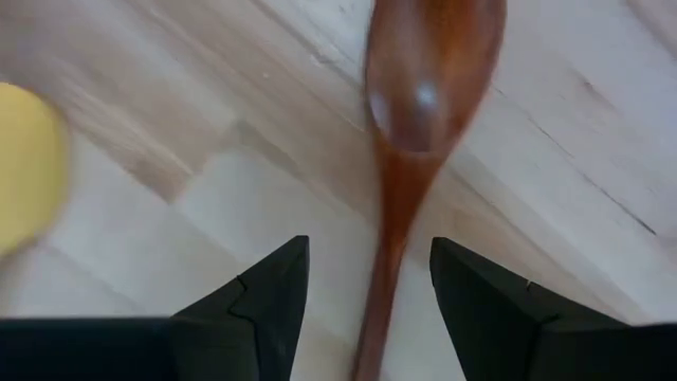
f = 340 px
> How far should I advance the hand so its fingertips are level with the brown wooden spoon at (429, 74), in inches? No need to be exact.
Around 1in to go.
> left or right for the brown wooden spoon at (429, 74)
Right, no doubt.
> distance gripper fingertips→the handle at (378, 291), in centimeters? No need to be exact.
approx 3cm
